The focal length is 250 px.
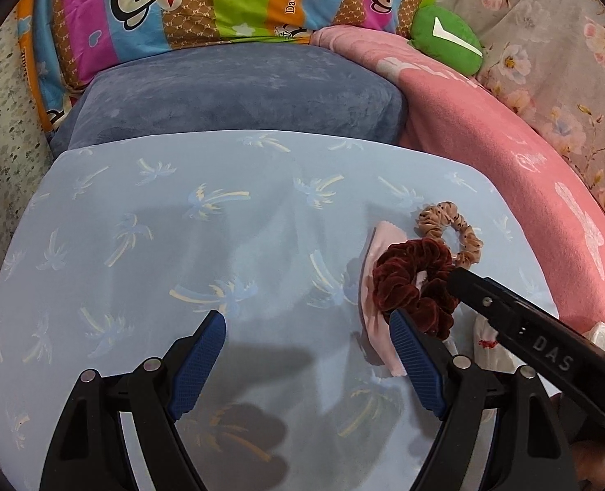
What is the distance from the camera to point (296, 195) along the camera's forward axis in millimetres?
216

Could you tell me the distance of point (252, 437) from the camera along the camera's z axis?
0.366ft

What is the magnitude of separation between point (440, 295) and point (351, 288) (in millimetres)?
64

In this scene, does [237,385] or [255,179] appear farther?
[255,179]

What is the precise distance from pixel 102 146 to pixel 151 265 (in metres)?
0.215

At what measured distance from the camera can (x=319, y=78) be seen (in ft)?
1.457

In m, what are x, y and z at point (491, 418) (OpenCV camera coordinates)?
(0.153, 0.143, 0.125)

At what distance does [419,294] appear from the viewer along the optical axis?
14.1 centimetres

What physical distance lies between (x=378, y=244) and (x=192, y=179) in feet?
0.563

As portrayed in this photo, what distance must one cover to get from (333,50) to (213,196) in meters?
0.708

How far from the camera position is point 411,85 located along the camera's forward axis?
46.3cm

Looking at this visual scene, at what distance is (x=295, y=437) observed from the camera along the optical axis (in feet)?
0.380

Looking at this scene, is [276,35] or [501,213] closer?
[501,213]

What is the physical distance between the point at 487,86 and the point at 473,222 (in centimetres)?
102.4

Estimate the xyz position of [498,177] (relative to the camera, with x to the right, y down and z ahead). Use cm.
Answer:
(36.8, -12.7, 35.8)

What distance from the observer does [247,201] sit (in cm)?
20.5

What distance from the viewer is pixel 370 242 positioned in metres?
0.201

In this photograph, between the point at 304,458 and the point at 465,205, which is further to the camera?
the point at 465,205

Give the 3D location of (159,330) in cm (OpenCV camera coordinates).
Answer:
(-9.2, 5.4, 13.7)

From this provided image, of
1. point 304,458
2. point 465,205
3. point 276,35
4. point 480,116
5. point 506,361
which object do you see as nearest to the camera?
point 304,458

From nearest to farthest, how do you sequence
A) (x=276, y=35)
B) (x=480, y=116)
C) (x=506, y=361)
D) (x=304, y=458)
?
(x=304, y=458) < (x=506, y=361) < (x=480, y=116) < (x=276, y=35)

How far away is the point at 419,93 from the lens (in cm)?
45.5

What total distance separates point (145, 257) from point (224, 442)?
0.138 meters
